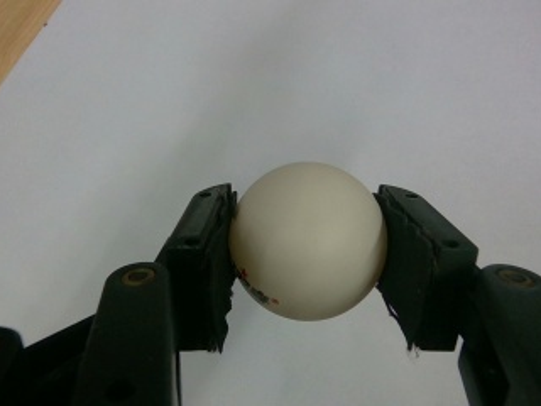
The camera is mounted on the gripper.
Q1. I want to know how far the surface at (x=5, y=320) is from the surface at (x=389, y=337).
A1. I'd say 243 mm.

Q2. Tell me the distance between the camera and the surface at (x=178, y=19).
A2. That's 254 mm.

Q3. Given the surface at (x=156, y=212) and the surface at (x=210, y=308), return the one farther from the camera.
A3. The surface at (x=156, y=212) is the farther one.

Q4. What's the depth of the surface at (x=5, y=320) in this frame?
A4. Depth: 238 mm.

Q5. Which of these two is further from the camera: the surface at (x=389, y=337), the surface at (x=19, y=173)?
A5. The surface at (x=19, y=173) is further.

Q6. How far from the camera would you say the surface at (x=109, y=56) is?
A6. Looks like 255 mm.

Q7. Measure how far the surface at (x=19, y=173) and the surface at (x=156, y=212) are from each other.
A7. Best guess: 104 mm.

